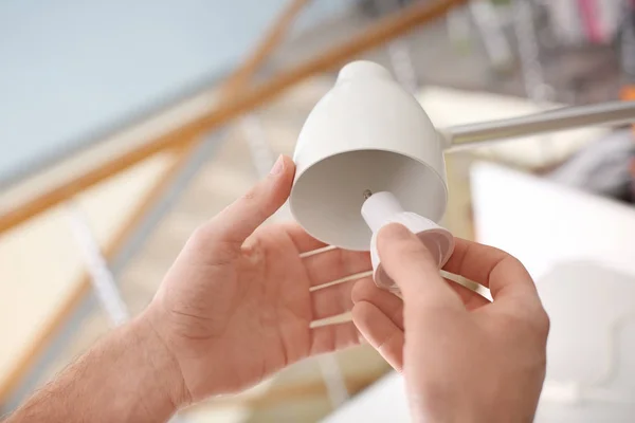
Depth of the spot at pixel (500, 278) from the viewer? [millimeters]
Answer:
686 mm
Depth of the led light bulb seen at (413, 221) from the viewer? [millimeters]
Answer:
674 mm
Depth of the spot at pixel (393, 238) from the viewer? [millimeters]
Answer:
637 mm
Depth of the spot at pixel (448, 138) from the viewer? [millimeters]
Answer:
690 mm
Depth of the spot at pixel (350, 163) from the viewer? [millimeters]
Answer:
759 mm
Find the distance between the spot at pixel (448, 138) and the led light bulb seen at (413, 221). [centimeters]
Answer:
6.1 cm
